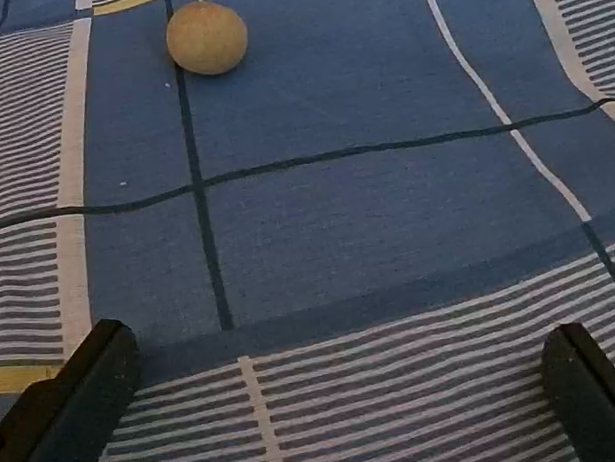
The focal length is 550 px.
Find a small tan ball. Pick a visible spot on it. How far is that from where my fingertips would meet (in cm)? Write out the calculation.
Where the fingertips would meet: at (343, 322), depth ≈ 12.9 cm
Small tan ball: at (206, 39), depth ≈ 16.7 cm
Forward = object depth − fingertip depth = 16.7 − 12.9 = 3.8 cm
Right of the fingertips ≈ -4.3 cm
Down from the fingertips ≈ -7.9 cm
Straight-line distance = √(forward² + right² + down²) = √(3.8² + (-4.3)² + (-7.9)²) = 9.8 cm
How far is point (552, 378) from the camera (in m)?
0.102
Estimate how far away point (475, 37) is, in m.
0.192
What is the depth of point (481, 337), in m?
0.117
